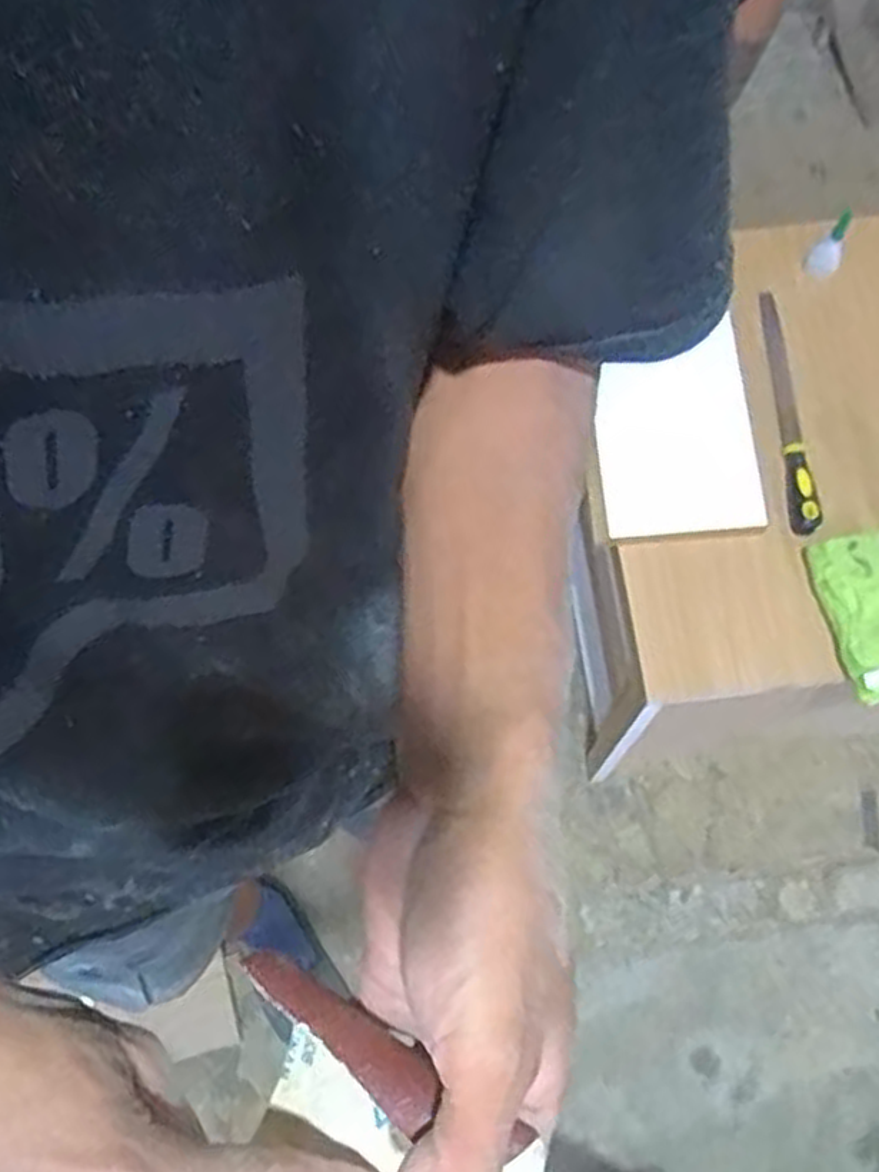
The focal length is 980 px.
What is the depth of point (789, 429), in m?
1.084
